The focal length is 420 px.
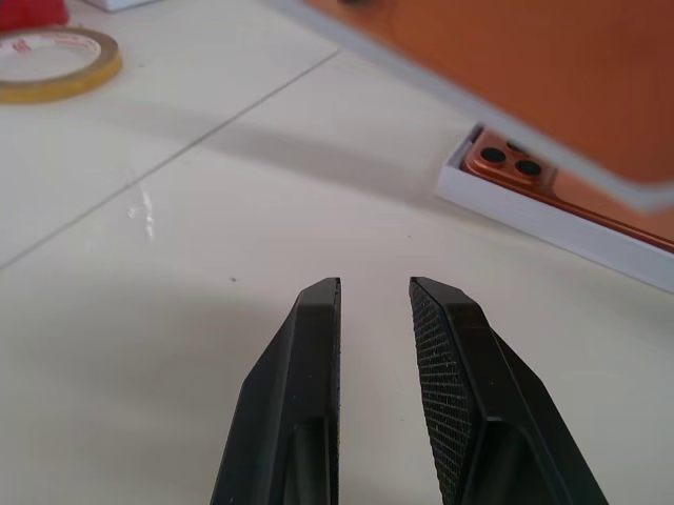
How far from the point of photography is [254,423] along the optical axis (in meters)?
0.060

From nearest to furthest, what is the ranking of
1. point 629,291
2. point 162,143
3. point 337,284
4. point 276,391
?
point 276,391
point 337,284
point 629,291
point 162,143

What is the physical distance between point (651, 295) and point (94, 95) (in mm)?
367

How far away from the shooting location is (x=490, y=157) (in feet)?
0.725

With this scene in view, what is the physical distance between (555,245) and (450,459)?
7.16 inches

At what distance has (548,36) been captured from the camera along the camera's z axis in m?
0.083

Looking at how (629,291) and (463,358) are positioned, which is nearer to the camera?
(463,358)

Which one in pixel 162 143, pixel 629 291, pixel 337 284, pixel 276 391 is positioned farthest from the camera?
pixel 162 143

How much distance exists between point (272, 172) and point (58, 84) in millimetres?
173

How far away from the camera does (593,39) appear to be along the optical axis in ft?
0.265

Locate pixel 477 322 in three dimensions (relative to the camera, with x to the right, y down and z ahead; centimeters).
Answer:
(2.5, 1.2, 7.4)

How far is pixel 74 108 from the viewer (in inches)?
11.14

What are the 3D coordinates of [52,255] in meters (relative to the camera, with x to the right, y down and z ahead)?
(-0.135, 0.000, 0.195)

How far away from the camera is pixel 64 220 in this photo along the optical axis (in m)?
0.212

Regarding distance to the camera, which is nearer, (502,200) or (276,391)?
(276,391)

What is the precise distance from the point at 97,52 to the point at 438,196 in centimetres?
28.7

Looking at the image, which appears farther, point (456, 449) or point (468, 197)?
point (468, 197)

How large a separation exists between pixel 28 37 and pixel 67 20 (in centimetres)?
7.6

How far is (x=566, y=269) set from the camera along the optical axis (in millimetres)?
207

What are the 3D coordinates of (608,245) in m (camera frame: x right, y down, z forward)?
(0.134, -0.004, 0.204)

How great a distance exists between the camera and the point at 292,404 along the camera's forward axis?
2.37 inches

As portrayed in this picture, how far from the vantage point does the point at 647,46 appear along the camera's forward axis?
8.1cm

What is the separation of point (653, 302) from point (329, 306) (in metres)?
0.193
